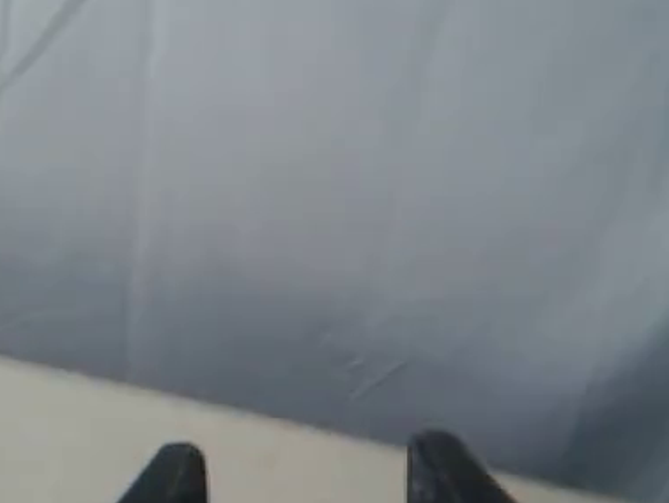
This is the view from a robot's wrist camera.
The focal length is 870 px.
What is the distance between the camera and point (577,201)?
Approximately 78.3 cm.
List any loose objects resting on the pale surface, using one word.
None
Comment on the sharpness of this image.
Soft and blurry.
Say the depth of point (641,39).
Approximately 70.6 cm.
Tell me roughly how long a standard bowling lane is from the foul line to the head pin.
A standard bowling lane is about 18 metres, or 60 feet, from the foul line to the head pin.
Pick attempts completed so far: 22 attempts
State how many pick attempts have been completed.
22 pick attempts have been completed.
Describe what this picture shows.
Two dark gripper fingertips point toward a pale, bare surface with a wrinkled grey sheet of material behind it.
